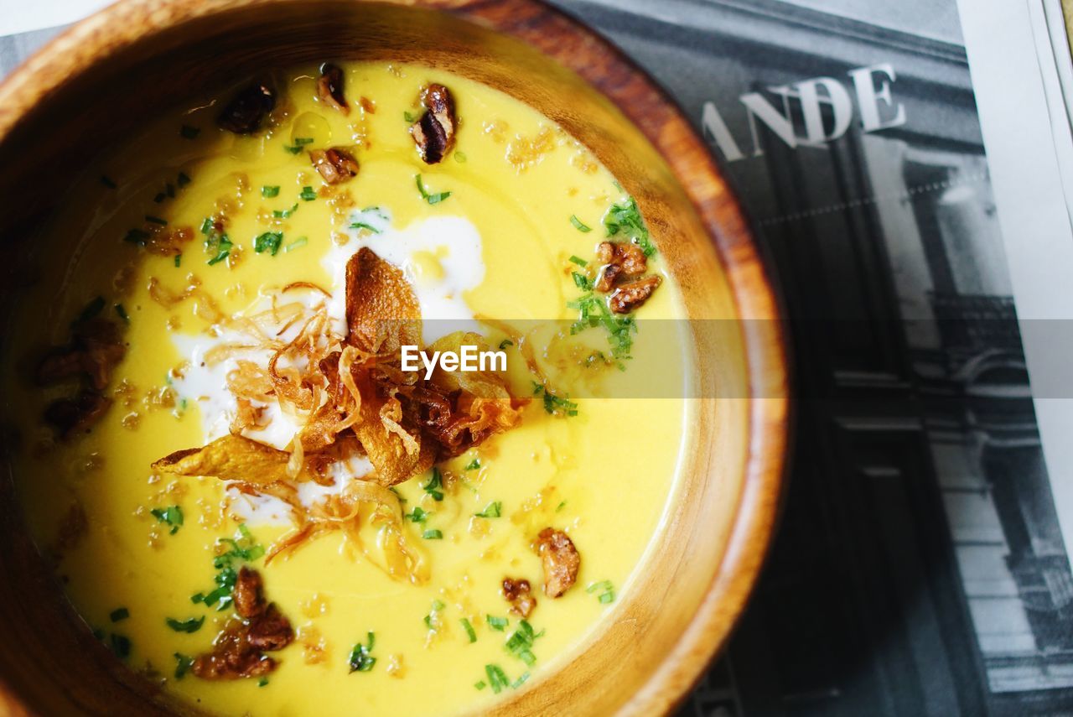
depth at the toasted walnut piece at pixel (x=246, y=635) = 0.243 m.
